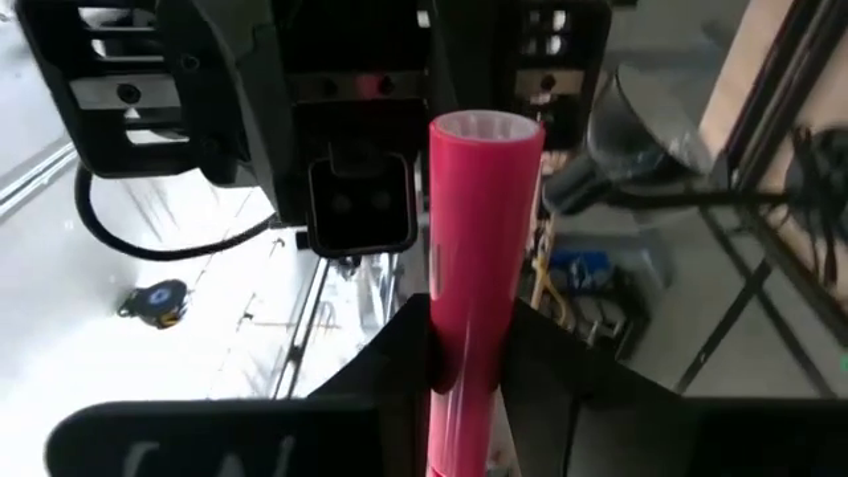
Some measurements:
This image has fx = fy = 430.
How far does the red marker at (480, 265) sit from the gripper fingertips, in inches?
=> Right now, the red marker at (480, 265) is 1.4in from the gripper tips.
